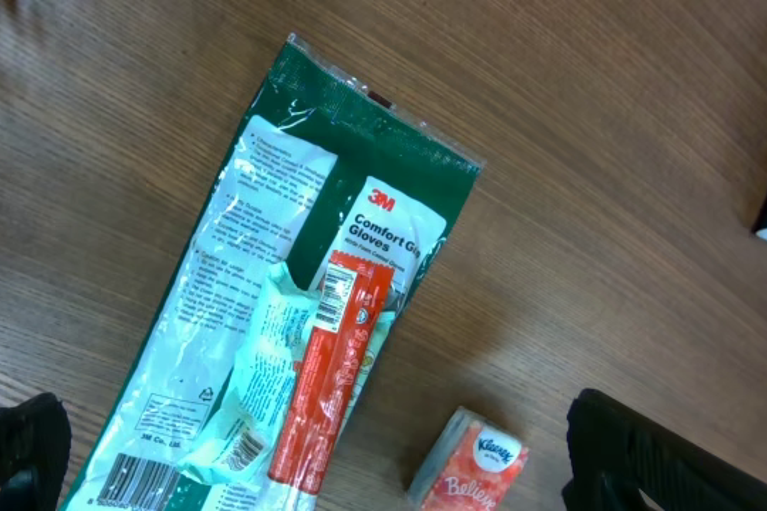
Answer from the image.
Operator: A speaker who always confuses left and right asks for 'the left one' of the red-and-white Kleenex tissue pack at x=475, y=462 and the red stick pack at x=358, y=278 in this picture. Which do they actually want, the red-and-white Kleenex tissue pack at x=475, y=462 or the red stick pack at x=358, y=278? Return JSON.
Robot: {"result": "the red-and-white Kleenex tissue pack"}
Operator: Scanning the photo from left to right, which object comes up first: the red stick pack at x=358, y=278 or the red-and-white Kleenex tissue pack at x=475, y=462? Return JSON.
Robot: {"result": "the red stick pack"}
